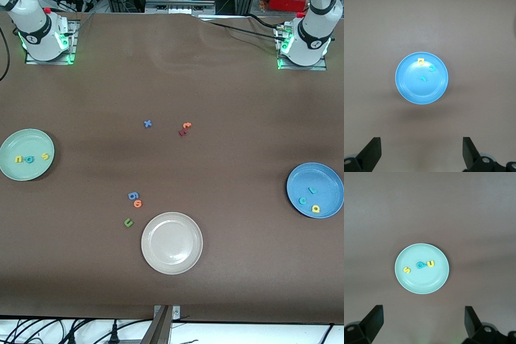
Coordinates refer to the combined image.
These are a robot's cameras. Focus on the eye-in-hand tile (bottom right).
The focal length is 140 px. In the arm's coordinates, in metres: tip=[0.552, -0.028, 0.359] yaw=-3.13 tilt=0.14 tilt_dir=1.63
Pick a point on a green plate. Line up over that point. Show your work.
Green plate: at (422, 281)
Going straight down, the gripper lands at: (429, 250)
Offset right in the picture ≈ -0.030 m
Offset up in the picture ≈ -0.123 m
Picture right, in the arm's axes = (cos(yaw), sin(yaw)) = (cos(-3.13), sin(-3.13)) = (-1.000, -0.012)
Picture up, in the arm's axes = (-sin(yaw), cos(yaw)) = (0.012, -1.000)
Move = offset right × picture right + offset up × picture up = -0.030 × (-1.000, -0.012) + (-0.123) × (0.012, -1.000) = (0.029, 0.123) m
Target = tip + move = (0.552, -0.028) + (0.029, 0.123) = (0.581, 0.095) m
Length of the move = √(0.029² + 0.123²) = 0.126 m
Lined up before the move (within 0.02 m)? 0.126 ≥ 0.02, so no
